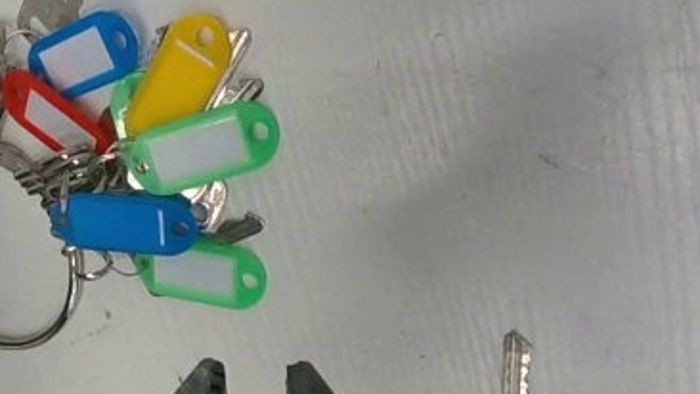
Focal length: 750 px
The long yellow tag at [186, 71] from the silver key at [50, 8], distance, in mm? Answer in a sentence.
In the real scene, the long yellow tag at [186, 71] and the silver key at [50, 8] are separated by 60 millimeters, point to point.
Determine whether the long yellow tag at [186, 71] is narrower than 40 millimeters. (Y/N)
Y
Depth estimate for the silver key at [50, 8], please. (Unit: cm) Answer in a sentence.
The depth of the silver key at [50, 8] is 25.4 centimeters.
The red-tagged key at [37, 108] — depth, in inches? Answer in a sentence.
The distance between the lens and the red-tagged key at [37, 108] is 10.3 inches.
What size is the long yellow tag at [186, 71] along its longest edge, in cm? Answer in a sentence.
At its longest, the long yellow tag at [186, 71] measures roughly 3.9 centimeters.
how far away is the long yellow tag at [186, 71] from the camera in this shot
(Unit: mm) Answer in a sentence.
The z-distance from the camera to the long yellow tag at [186, 71] is 234 millimeters.
